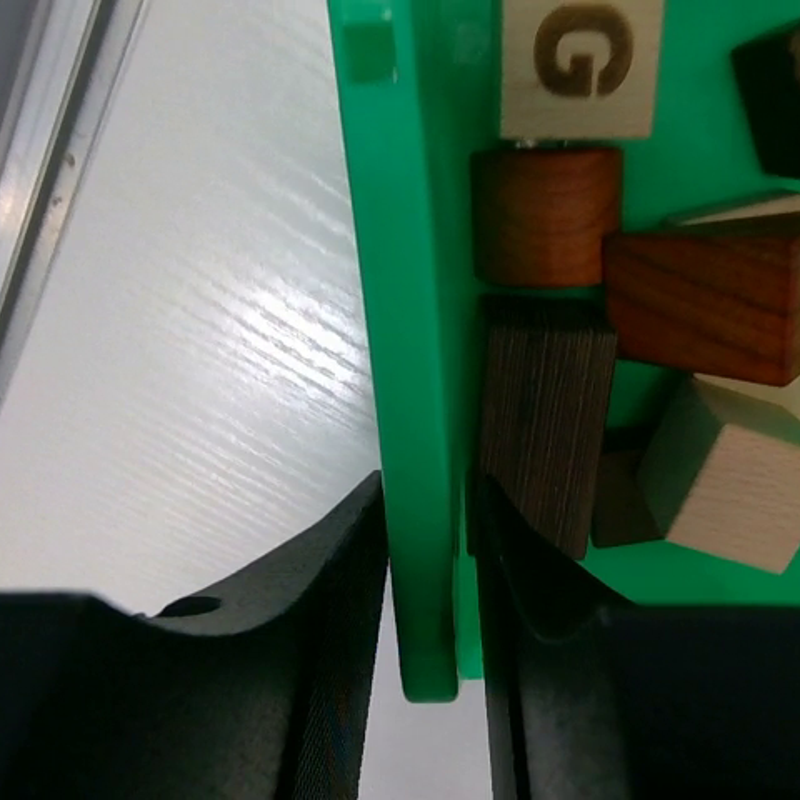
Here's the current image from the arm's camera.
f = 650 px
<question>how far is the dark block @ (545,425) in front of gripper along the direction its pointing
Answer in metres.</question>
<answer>0.013 metres.</answer>
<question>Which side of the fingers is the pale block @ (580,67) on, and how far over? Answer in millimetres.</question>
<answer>Right: 31 millimetres.</answer>
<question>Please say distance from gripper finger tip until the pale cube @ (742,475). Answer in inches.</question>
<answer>2.9 inches.</answer>
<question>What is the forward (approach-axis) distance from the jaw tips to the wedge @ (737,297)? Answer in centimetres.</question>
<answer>2.3 centimetres.</answer>
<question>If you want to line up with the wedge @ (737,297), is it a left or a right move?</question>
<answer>Right.</answer>
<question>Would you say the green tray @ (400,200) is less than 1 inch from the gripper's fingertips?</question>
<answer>Nope.</answer>
